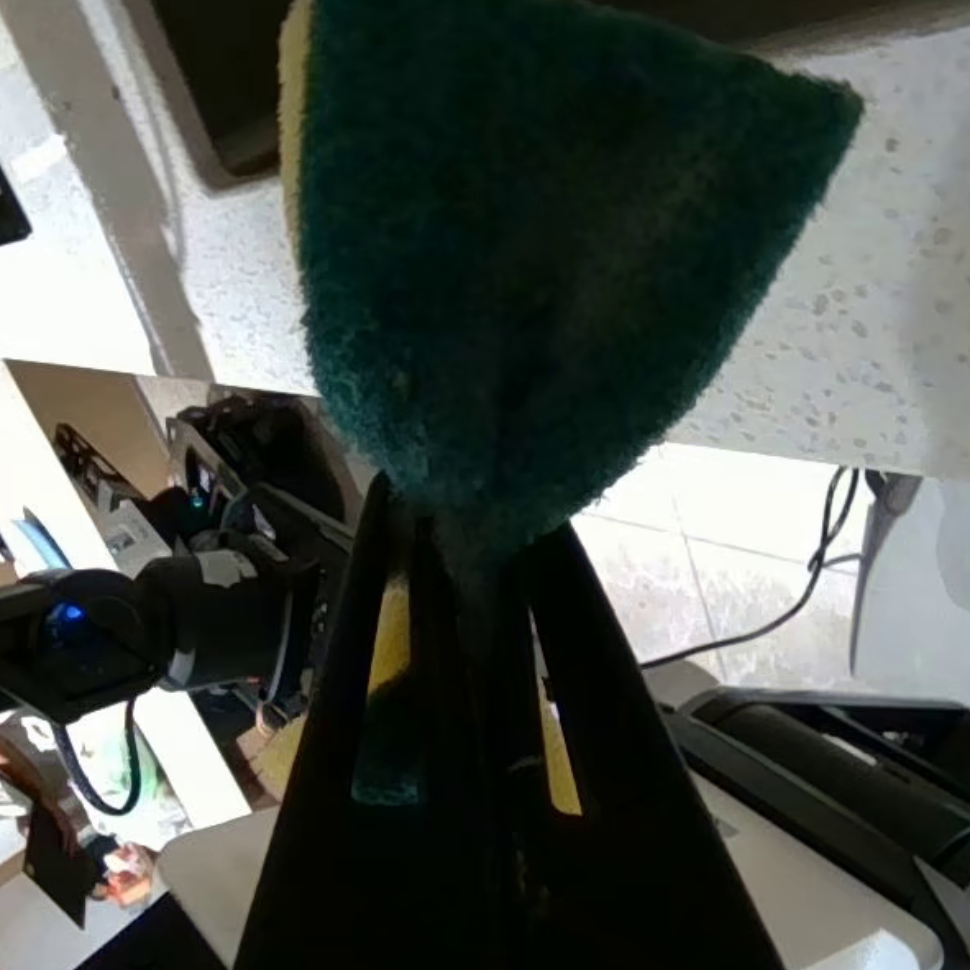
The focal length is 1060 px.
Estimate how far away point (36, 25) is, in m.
0.529
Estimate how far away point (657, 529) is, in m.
1.684
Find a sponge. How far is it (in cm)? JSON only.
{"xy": [555, 166], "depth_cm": 9.3}
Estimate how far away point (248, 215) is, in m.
0.453
